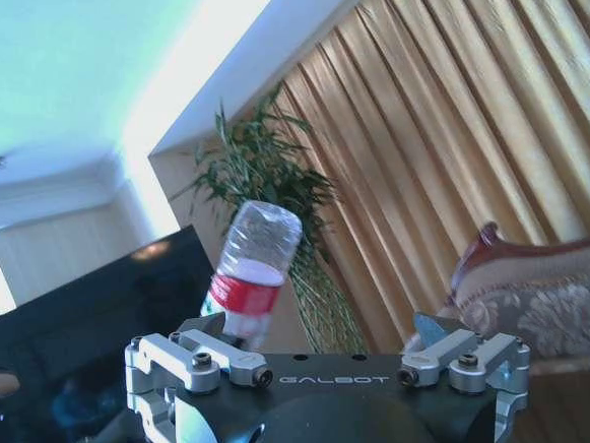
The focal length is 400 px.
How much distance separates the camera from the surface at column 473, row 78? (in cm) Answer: Roughly 211.5 centimetres from the viewpoint.
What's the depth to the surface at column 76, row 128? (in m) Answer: About 2.585 metres.
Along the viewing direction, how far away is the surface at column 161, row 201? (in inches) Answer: Estimated at 115.4 inches.
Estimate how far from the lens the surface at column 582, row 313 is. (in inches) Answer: I'd estimate 51.3 inches.
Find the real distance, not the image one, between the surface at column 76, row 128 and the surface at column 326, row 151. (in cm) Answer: Close to 166.0 centimetres.
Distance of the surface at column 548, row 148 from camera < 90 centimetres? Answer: No.
